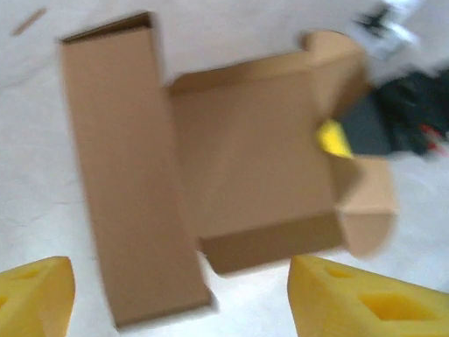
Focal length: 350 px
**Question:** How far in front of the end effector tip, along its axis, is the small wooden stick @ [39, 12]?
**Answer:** 28.3 centimetres.

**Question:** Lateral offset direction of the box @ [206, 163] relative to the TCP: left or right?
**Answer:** right

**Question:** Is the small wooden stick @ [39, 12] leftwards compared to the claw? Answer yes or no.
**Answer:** Yes.

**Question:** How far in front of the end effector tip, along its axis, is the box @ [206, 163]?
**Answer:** 21.9 centimetres more.

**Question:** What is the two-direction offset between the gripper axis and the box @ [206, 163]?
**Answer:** The sideways and vertical offset from the gripper's axis to the box @ [206, 163] is 2.7 centimetres to the right and 8.8 centimetres down.

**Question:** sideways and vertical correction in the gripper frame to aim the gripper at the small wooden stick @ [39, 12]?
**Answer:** Move the gripper 13.3 centimetres to the left and 4.2 centimetres up.

